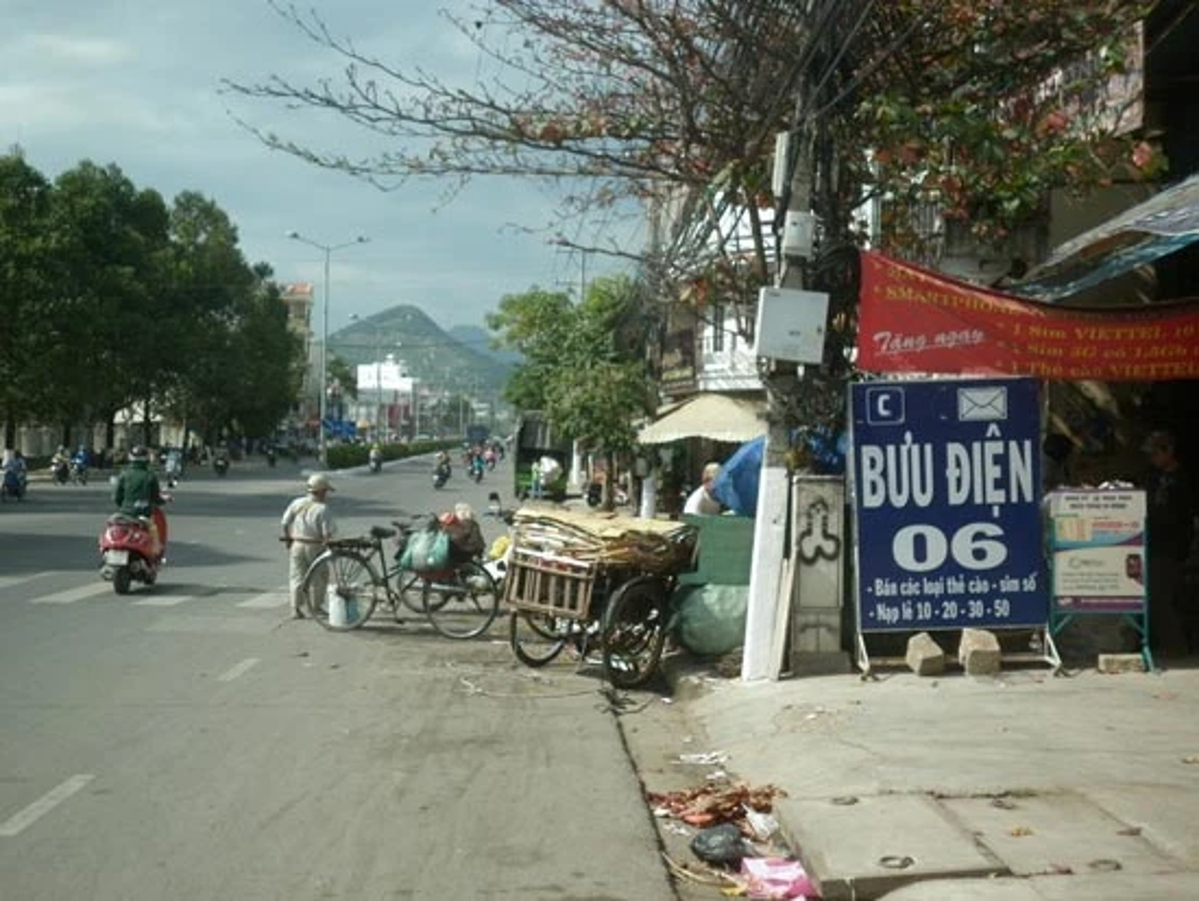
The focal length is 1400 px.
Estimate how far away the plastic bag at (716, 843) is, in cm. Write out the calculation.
Opposite edges: (690, 845), (748, 845)
Actual size ≈ 26.7 cm
Size in pixels = 748 - 690 = 58 px
Distance = focal length · actual size / size in pixels = 1400 · 26.7 / 58 = 644.5 cm
